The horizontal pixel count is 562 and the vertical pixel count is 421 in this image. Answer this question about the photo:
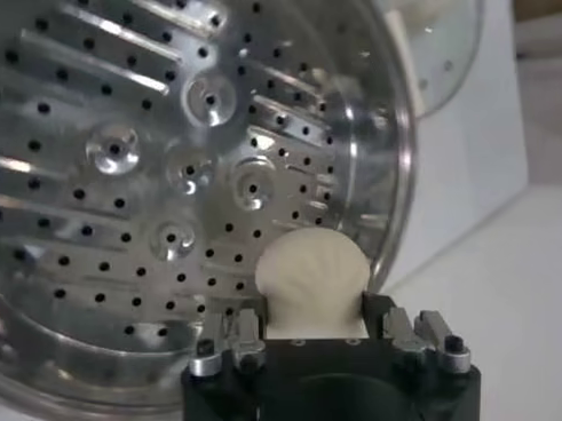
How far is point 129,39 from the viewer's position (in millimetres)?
242

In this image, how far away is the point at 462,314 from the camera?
1.650ft

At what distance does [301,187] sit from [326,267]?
0.107 m

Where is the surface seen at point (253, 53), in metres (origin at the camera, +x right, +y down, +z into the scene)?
(-0.020, -0.114, 0.277)

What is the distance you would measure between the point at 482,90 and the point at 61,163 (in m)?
0.587

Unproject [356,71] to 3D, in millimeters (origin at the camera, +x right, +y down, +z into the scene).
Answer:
(57, -104, 281)

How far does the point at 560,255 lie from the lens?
1.743ft

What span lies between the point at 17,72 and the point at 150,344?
196 mm

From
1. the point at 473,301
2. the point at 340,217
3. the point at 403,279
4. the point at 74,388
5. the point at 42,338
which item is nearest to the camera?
the point at 74,388

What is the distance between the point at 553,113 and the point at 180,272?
1032 millimetres

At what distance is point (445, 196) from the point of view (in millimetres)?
586

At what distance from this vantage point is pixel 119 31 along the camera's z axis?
9.40 inches

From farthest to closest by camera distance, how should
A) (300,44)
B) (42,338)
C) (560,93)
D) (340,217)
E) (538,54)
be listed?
1. (538,54)
2. (560,93)
3. (340,217)
4. (300,44)
5. (42,338)

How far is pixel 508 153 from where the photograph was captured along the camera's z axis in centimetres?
63.5

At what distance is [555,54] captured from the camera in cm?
118.8

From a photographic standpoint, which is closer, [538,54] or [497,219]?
[497,219]

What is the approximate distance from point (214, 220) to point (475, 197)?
498mm

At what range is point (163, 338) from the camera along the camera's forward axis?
28.9cm

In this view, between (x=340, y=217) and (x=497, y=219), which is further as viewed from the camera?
(x=497, y=219)

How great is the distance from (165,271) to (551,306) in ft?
1.562

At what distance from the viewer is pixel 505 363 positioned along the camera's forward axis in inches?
16.67

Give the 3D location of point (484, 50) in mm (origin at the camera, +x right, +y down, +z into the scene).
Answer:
(313, -245, 566)

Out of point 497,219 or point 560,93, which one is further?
point 560,93
